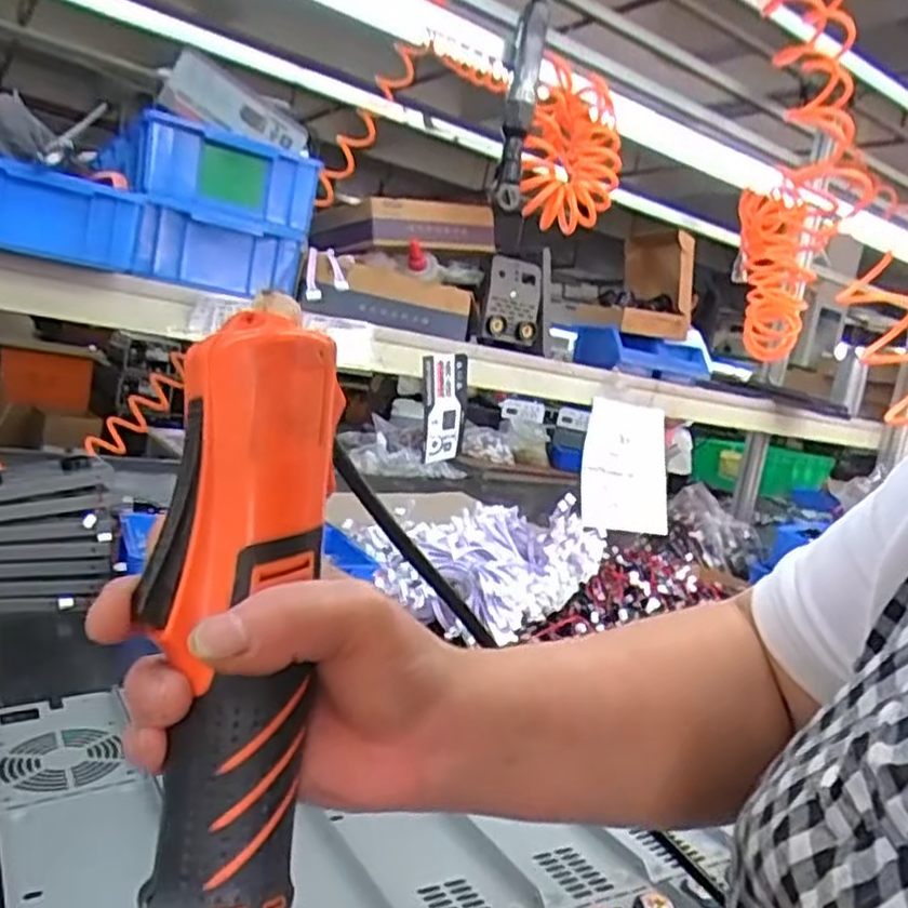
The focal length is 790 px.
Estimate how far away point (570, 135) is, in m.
1.00
